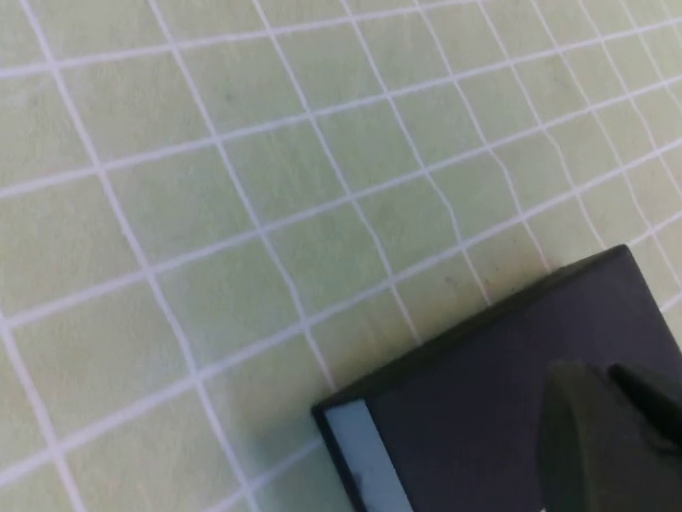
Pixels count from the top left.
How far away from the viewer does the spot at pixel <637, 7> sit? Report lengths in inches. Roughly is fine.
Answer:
18 inches.
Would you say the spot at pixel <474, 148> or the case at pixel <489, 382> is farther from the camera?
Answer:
Looks like the spot at pixel <474, 148>.
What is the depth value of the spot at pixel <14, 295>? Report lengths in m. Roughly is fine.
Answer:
Somewhere near 0.21 meters.
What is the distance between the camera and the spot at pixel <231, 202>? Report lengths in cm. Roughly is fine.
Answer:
Its depth is about 26 centimeters.
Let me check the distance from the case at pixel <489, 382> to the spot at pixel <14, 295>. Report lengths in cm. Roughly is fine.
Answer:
Roughly 16 centimeters.
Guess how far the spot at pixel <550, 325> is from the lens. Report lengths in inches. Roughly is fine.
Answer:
11 inches or so.
